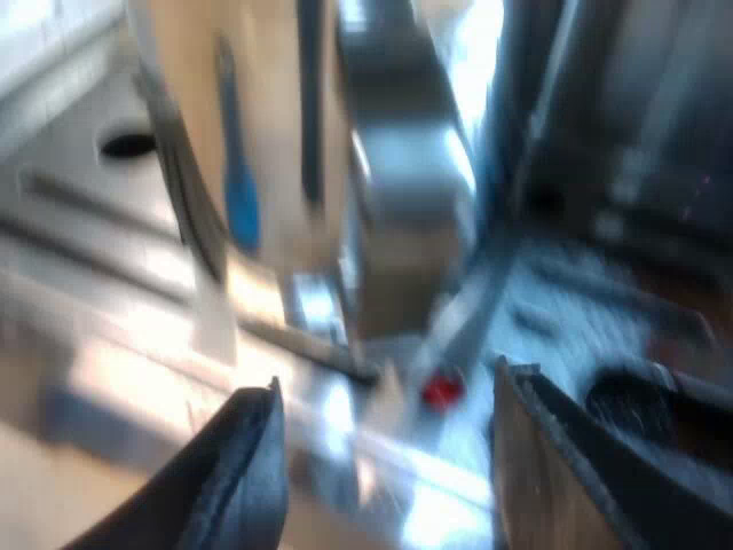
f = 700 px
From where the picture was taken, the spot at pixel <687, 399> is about 16.1 cm away.
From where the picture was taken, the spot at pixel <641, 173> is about 20.3 cm away.
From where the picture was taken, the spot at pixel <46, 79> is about 22.3 cm away.
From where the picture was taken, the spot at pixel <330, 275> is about 14.6 cm away.
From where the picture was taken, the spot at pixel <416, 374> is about 16.0 cm away.
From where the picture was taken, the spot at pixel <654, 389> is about 16.3 cm away.
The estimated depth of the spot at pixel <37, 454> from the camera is 20.4 cm.
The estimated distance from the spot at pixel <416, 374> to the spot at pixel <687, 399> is 6.2 cm.
